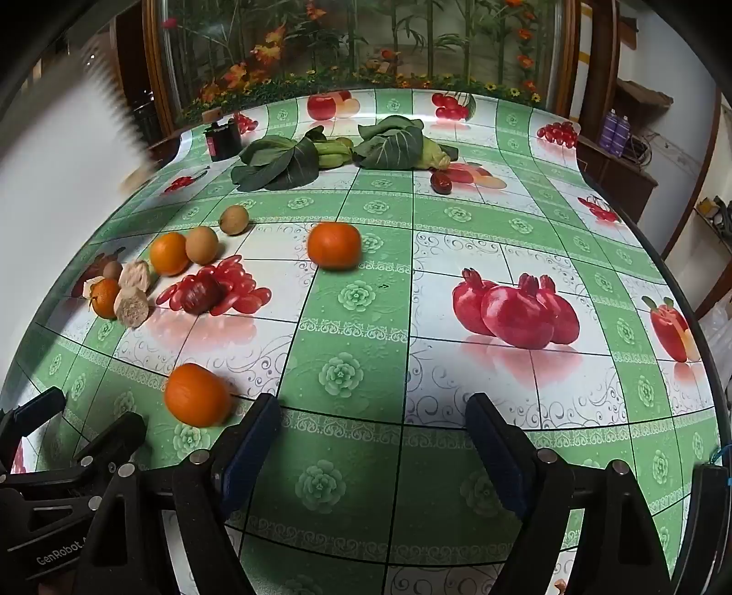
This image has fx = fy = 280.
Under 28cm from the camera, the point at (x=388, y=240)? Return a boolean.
True

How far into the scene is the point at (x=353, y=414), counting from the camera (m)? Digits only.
0.119

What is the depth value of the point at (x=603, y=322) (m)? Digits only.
0.146

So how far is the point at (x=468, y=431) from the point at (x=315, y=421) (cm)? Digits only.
6.6

